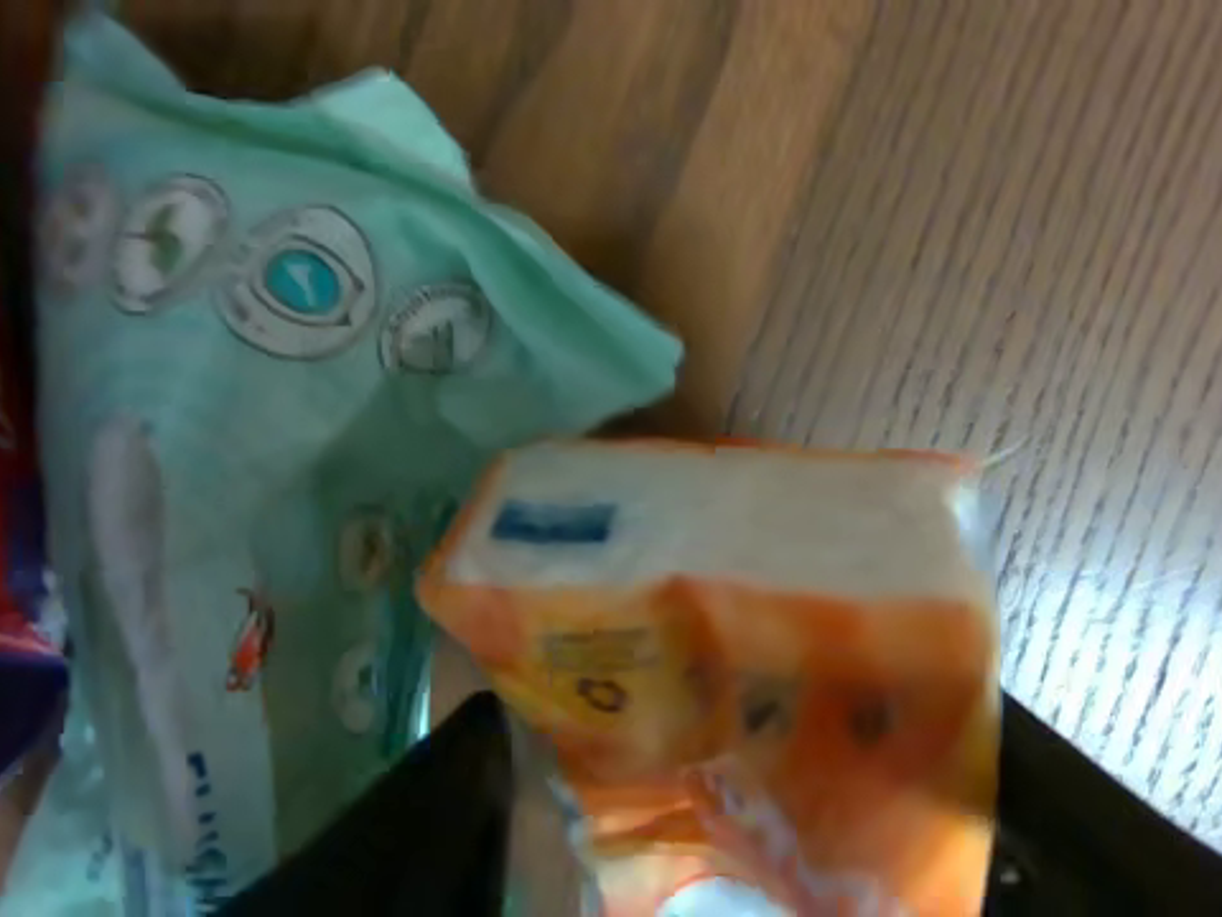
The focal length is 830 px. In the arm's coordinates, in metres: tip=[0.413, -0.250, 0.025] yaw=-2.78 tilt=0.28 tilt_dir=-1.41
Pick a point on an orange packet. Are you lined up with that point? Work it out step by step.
Orange packet: pixel (742, 640)
Where the gripper would land: (706, 758)
Offset right in the image ≈ 0.002 m
Offset up in the image ≈ 0.022 m
Image right, in the arm's axes = (cos(yaw), sin(yaw)) = (cos(-2.78), sin(-2.78)) = (-0.935, -0.354)
Image up, in the arm's axes = (-sin(yaw), cos(yaw)) = (0.354, -0.935)
Move = offset right * image right + offset up * image up = 0.002 * (-0.935, -0.354) + 0.022 * (0.354, -0.935) = (0.006, -0.021) m
Goal = tip + move = (0.413, -0.250) + (0.006, -0.021) = (0.419, -0.271) m
Distance to move = sqrt(0.006^2 + (-0.021)^2) = 0.022 m
Lined up (within 0.02 m)? 0.022 >= 0.02, so no
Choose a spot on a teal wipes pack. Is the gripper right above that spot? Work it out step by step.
Teal wipes pack: pixel (286, 383)
Where the gripper would land: (706, 758)
Offset right in the image ≈ -0.044 m
Offset up in the image ≈ 0.042 m
Image right, in the arm's axes = (cos(yaw), sin(yaw)) = (cos(-2.78), sin(-2.78)) = (-0.935, -0.354)
Image up, in the arm's axes = (-sin(yaw), cos(yaw)) = (0.354, -0.935)
Move = offset right * image right + offset up * image up = -0.044 * (-0.935, -0.354) + 0.042 * (0.354, -0.935) = (0.056, -0.024) m
Goal = tip + move = (0.413, -0.250) + (0.056, -0.024) = (0.469, -0.274) m
Distance to move = sqrt(0.056^2 + (-0.024)^2) = 0.061 m
Lined up (within 0.02 m)? 0.061 >= 0.02, so no
